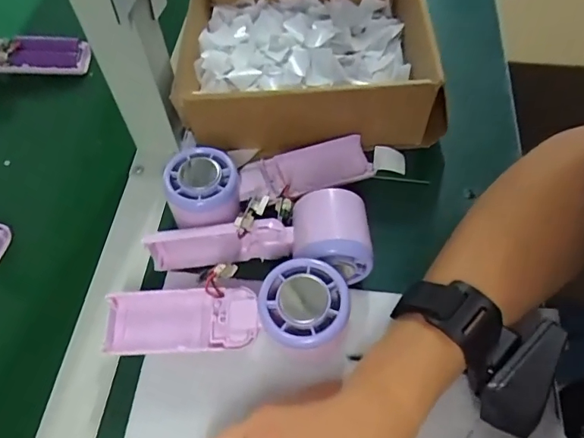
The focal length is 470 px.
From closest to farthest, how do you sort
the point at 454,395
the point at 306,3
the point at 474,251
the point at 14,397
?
the point at 454,395, the point at 474,251, the point at 306,3, the point at 14,397

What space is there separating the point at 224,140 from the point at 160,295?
159 millimetres

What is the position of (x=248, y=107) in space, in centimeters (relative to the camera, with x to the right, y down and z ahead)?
(-3.5, -8.8, 37.6)

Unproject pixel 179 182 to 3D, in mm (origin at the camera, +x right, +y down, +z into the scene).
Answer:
(-83, -27, 344)

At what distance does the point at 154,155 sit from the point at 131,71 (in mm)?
95

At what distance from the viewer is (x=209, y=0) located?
1.611 feet

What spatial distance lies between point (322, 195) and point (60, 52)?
322 mm

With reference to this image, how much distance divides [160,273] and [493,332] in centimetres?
23.9

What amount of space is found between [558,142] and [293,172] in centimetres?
20.1

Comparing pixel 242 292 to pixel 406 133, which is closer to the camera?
pixel 242 292

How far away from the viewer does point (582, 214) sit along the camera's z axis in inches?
12.67

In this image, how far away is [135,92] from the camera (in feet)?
1.223

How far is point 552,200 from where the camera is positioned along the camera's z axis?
0.329 m

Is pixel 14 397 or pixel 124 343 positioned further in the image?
pixel 14 397

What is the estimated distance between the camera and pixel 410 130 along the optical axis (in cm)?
40.5

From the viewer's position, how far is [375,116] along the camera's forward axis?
386mm

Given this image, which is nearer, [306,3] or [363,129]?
[363,129]

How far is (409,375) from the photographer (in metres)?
0.269

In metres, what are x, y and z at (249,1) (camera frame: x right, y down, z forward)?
(-0.044, -0.223, 0.491)

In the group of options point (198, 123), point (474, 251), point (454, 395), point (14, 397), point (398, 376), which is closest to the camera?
point (398, 376)

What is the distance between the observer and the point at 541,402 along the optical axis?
273mm

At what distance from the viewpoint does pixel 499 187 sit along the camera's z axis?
0.351 m
